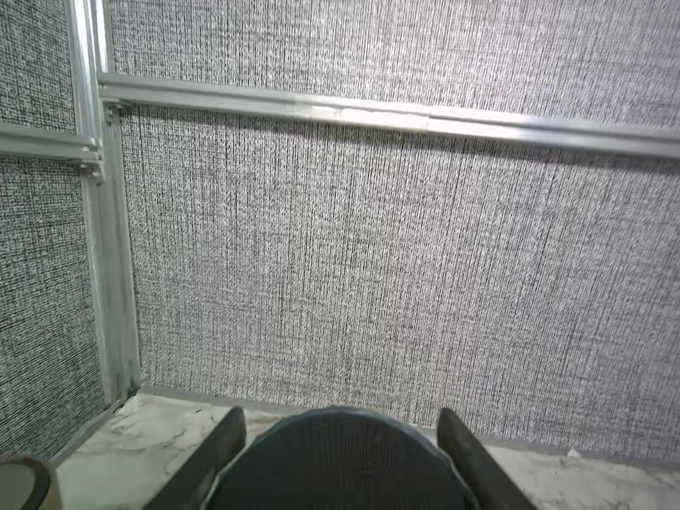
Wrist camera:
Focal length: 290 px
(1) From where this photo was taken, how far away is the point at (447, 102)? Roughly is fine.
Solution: Looks like 40 cm.
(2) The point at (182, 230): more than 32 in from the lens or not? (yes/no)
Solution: No.
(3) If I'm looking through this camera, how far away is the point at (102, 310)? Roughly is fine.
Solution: Around 48 cm.
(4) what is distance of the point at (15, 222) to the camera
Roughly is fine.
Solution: The depth is 36 cm.
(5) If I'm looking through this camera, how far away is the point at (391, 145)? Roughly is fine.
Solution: Around 42 cm.
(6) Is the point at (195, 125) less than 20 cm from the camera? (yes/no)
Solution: No.
